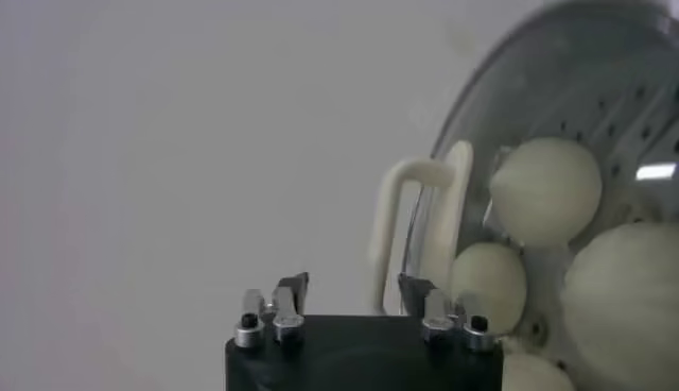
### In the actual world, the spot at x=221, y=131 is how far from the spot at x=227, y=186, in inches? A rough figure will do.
3 in

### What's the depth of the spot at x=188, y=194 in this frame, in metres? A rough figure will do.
0.54 m

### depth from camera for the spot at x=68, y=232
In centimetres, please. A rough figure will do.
51 cm

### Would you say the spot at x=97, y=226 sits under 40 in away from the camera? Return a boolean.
true

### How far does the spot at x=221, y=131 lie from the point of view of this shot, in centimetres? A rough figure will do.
54 cm

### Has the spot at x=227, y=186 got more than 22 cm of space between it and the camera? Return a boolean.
true

